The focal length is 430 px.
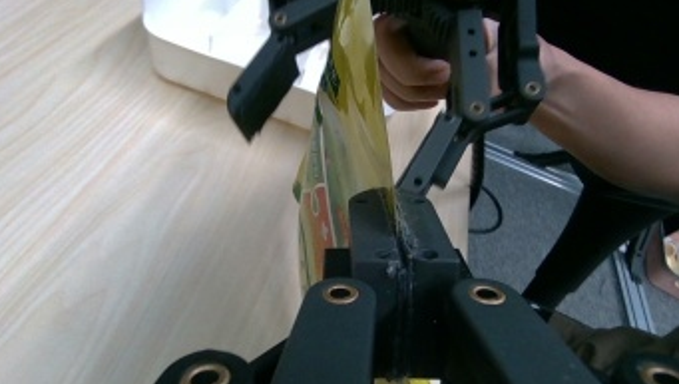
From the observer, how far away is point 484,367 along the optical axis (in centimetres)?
5.8

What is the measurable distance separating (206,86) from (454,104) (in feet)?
0.90

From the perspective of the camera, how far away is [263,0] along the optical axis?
44.9 centimetres

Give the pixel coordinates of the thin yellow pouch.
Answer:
[353,108]

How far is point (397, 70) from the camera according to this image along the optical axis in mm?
238

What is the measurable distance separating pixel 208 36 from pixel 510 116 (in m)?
0.36

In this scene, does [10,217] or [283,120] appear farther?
[283,120]

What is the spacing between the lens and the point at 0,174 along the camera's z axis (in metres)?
0.29

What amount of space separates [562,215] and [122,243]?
1449mm

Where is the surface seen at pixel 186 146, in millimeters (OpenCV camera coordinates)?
(-123, -37, 349)

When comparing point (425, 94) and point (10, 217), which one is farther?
point (10, 217)

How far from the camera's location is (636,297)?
53.77 inches

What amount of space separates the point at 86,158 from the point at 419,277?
312mm

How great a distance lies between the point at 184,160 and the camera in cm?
34.0

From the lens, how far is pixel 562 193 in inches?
59.07

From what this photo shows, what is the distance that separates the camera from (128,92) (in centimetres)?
36.8

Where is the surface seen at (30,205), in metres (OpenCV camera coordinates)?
(-0.201, 0.009, 0.282)

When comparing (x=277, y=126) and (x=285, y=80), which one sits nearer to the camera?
(x=285, y=80)
